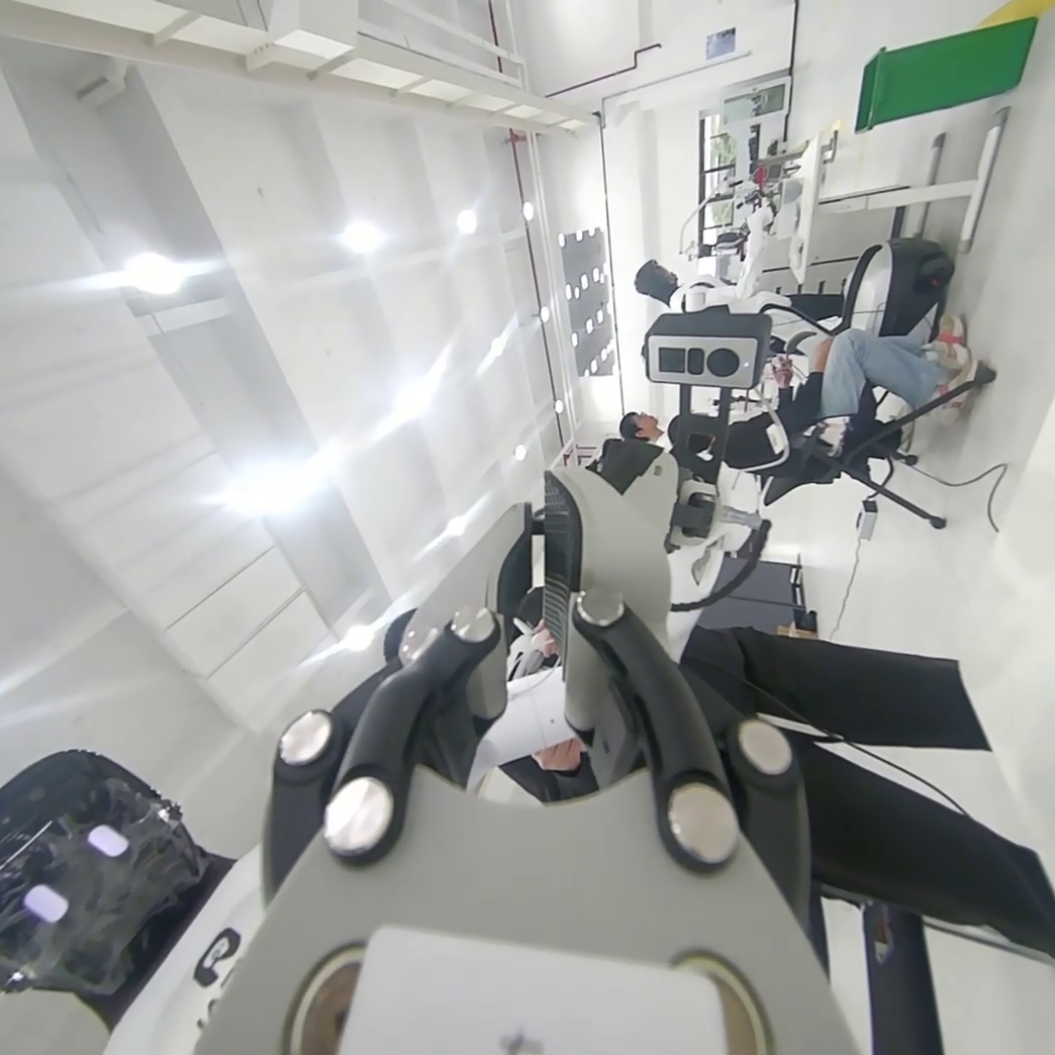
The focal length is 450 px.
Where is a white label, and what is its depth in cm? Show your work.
Position in the image: (436, 998)
Opposite edges: (355, 997), (717, 997)
Apparent size = 717 - 355 = 362 px
Actual size: about 3.6 cm
Depth = focal length * actual size / apparent size = 450 * 3.6 / 362 = 4.5 cm
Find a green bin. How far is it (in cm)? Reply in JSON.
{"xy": [974, 65], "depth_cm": 163.2}
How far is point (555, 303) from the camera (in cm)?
566.1
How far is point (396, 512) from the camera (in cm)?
386.9
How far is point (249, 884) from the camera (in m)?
0.405
